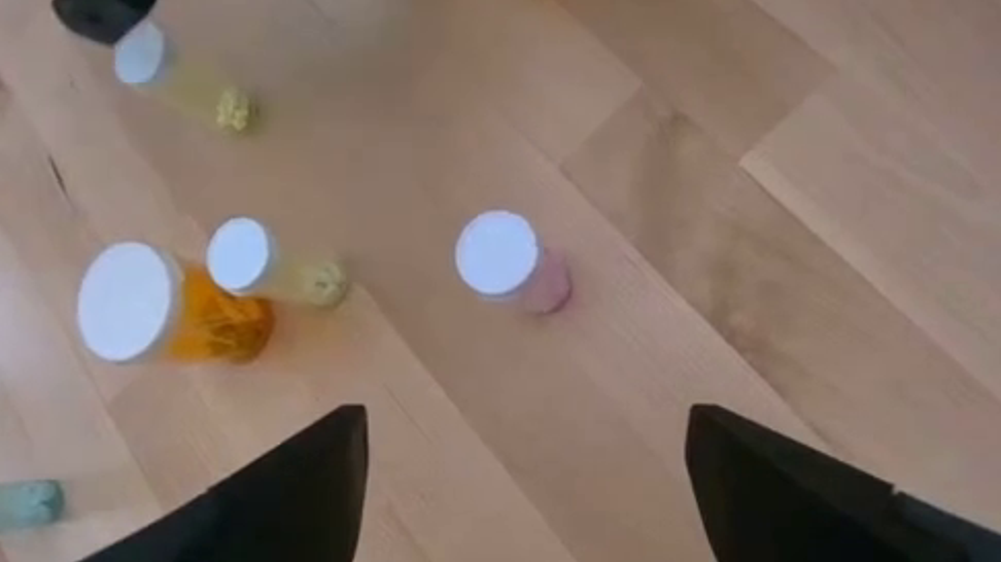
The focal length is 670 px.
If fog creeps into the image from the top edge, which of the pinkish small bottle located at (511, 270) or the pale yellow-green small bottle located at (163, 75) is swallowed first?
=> the pale yellow-green small bottle
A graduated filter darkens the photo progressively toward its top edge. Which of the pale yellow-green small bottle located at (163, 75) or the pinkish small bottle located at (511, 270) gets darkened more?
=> the pale yellow-green small bottle
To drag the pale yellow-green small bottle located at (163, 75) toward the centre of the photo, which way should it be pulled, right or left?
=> right
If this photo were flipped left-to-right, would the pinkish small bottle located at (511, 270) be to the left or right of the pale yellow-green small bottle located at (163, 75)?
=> left
